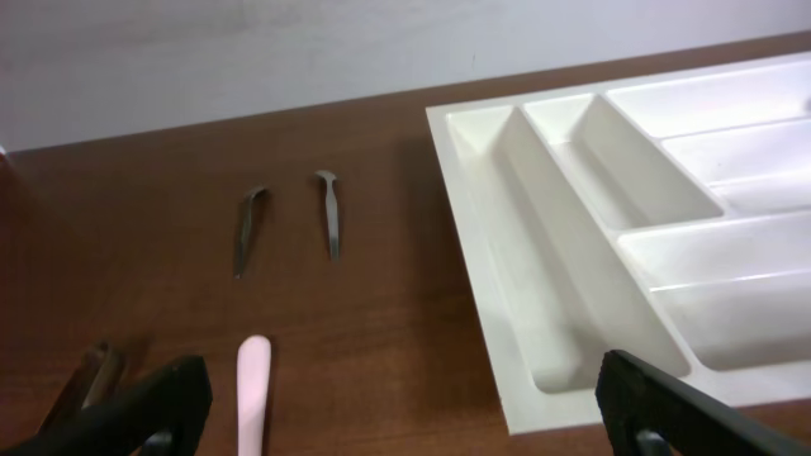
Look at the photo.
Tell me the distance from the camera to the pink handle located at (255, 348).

Around 27.5 centimeters.

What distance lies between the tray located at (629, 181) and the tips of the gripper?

Around 33.4 centimeters.

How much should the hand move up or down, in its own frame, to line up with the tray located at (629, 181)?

Down by 4.8 centimeters.

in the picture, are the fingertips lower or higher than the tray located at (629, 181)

Lower.

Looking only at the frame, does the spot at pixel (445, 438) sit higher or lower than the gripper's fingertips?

Lower.

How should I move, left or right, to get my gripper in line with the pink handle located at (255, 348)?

Left.

